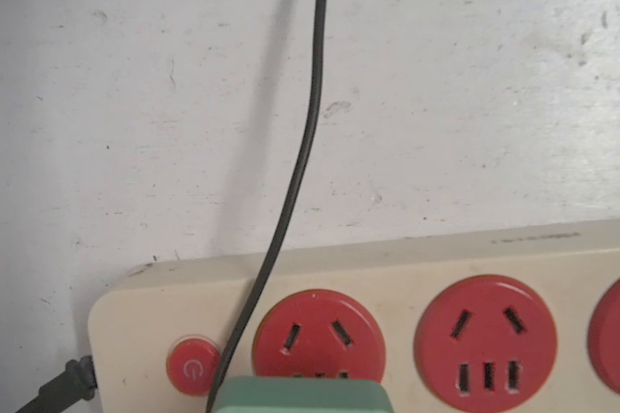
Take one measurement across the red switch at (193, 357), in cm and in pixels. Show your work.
Real size ≈ 1.7 cm
Opposite edges: (180, 392), (202, 337)
Apparent size = √((202 − 180)² + (392 − 337)²) = 59 px
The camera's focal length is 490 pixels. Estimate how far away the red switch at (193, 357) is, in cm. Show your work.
Depth = focal length × real size ÷ apparent size = 490 × 1.7 ÷ 59 = 14.1 cm
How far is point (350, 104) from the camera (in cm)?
14.8
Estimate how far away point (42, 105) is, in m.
0.16
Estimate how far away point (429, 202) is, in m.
0.15
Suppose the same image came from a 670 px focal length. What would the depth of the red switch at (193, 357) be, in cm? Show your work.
Depth = focal length × real size ÷ apparent size = 670 × 1.7 ÷ 59 = 19.3 cm
